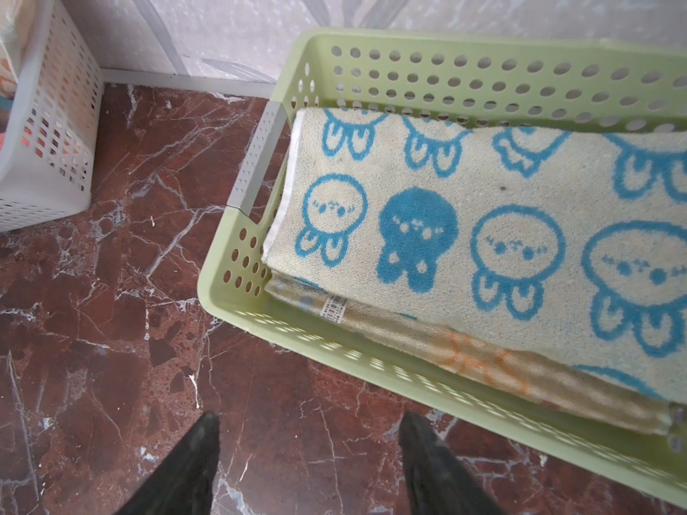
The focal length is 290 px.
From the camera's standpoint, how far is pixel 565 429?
211 millimetres

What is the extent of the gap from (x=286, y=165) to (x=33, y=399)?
1.069 feet

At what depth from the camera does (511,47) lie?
0.649ft

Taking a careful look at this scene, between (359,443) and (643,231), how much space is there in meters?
0.210

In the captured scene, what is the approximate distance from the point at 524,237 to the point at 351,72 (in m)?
0.166

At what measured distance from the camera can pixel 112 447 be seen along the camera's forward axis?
0.229m

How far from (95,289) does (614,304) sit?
41.2 cm

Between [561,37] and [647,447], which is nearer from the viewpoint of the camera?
[647,447]

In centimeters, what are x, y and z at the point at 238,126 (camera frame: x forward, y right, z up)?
(30.7, -11.6, 13.5)

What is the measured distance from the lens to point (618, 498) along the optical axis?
20.2cm

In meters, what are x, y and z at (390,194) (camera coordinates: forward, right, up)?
(0.211, 0.031, 0.041)

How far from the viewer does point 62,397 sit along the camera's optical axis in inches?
9.61

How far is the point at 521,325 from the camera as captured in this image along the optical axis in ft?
0.601

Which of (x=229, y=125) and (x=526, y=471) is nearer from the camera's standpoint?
(x=526, y=471)

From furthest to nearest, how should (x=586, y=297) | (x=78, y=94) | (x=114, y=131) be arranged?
(x=114, y=131), (x=78, y=94), (x=586, y=297)

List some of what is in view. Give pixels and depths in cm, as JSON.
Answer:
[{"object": "green basket", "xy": [484, 62], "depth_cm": 21.2}]

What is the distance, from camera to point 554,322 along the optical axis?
18.0 cm

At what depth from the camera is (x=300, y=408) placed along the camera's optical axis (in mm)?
227
